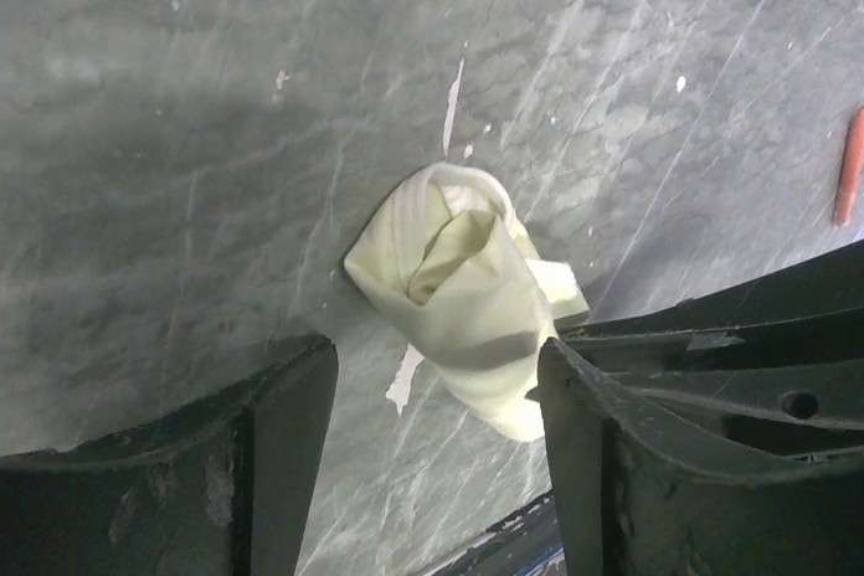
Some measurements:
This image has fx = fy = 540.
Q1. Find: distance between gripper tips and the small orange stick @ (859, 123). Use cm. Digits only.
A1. 39.3

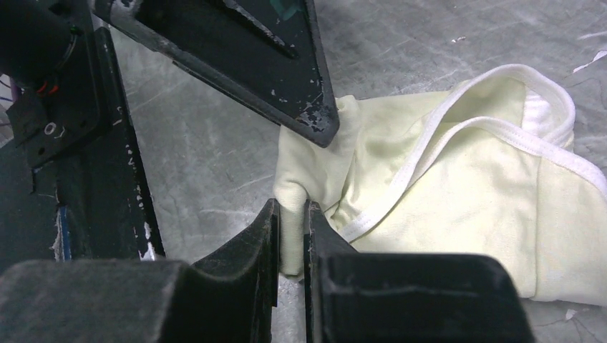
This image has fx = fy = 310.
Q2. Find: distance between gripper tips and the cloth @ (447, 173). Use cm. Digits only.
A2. 7.3

